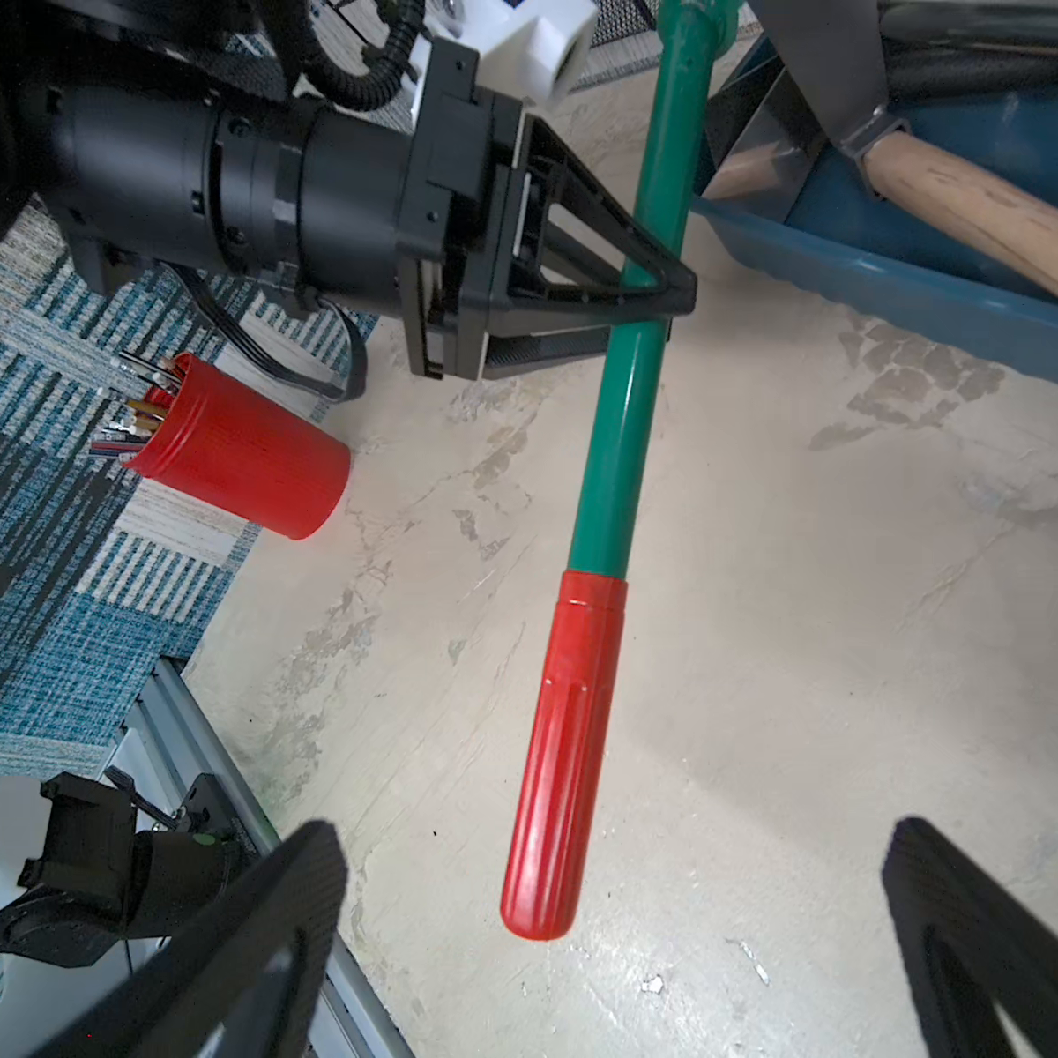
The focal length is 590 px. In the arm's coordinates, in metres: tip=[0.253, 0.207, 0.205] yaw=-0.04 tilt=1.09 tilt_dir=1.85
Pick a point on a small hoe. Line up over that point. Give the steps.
Small hoe: pixel (623, 440)
Spot straight below the gripper: (871, 890)
Offset right in the picture ≈ -0.034 m
Offset up in the picture ≈ 0.136 m
Picture right, in the arm's axes = (cos(yaw), sin(yaw)) = (cos(-0.04), sin(-0.04)) = (0.999, -0.040)
Picture up, in the arm's axes = (-sin(yaw), cos(yaw)) = (0.040, 0.999)
Move = offset right * picture right + offset up * picture up = -0.034 * (0.999, -0.040) + 0.136 * (0.040, 0.999) = (-0.029, 0.137) m
New position = tip + move = (0.253, 0.207) + (-0.029, 0.137) = (0.224, 0.344) m
Length of the move = sqrt((-0.029)^2 + 0.137^2) = 0.140 m
Lined up before the move (within 0.02 m)? 0.140 >= 0.02, so no
